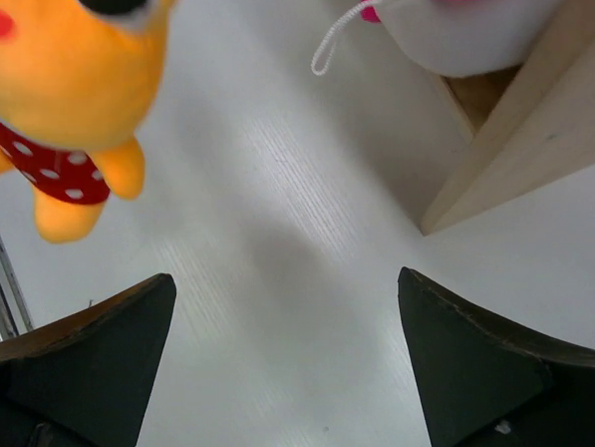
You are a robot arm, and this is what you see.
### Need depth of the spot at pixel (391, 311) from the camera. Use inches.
15.3

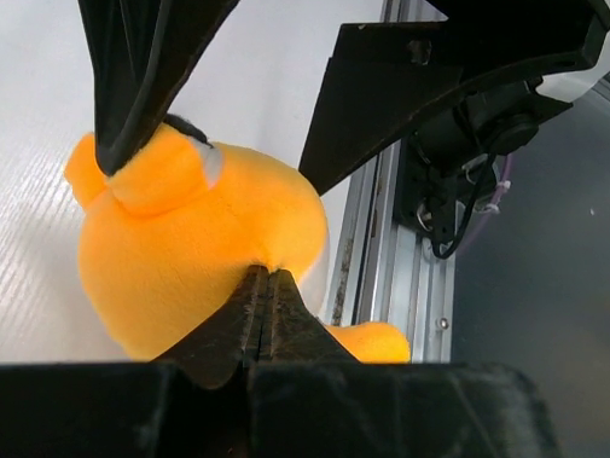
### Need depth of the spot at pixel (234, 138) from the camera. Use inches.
15.2

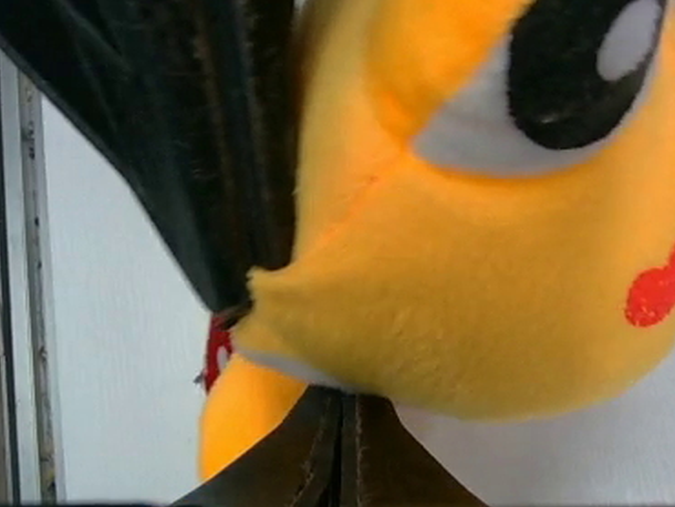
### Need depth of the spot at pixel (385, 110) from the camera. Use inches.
3.5

